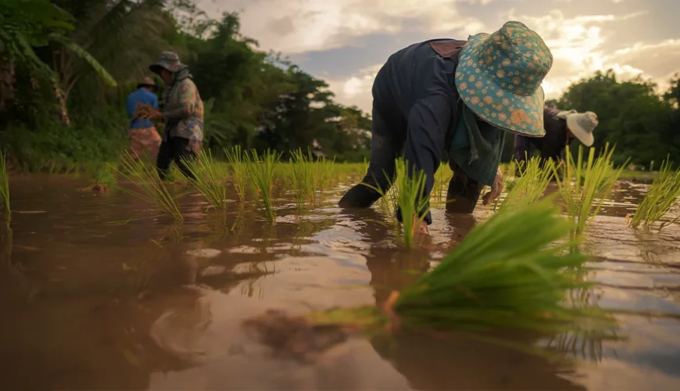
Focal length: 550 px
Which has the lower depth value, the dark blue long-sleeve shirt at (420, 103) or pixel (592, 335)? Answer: Pixel (592, 335).
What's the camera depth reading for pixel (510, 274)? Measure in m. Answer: 0.876 m.
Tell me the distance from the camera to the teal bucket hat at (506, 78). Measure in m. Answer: 1.639 m.
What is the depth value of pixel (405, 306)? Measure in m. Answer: 0.955 m.
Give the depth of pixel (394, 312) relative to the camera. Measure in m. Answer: 0.957 m.
